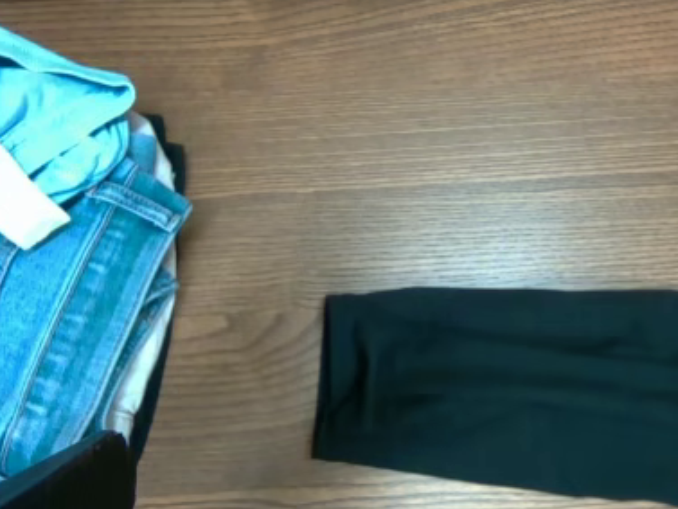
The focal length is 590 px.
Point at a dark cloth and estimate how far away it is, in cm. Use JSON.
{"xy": [549, 391], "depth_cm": 42.9}
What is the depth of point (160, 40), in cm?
45.3
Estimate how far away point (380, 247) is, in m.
0.439
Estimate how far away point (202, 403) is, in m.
0.414
